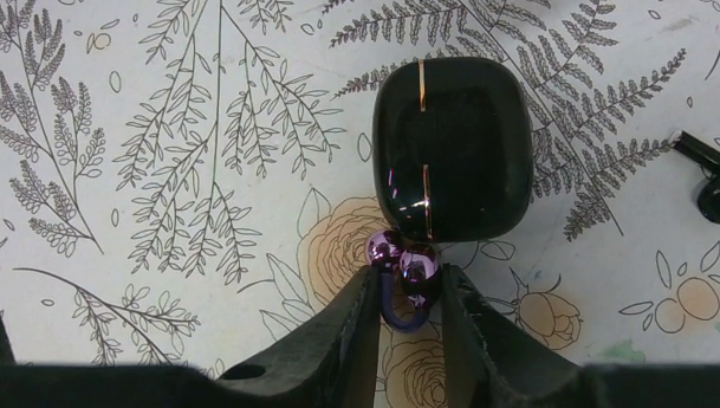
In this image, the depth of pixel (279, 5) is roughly 7 inches.
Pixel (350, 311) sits 4 inches from the camera.
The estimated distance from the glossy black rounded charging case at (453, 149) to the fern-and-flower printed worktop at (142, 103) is 4 inches.
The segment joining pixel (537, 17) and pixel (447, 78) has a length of 2 inches.
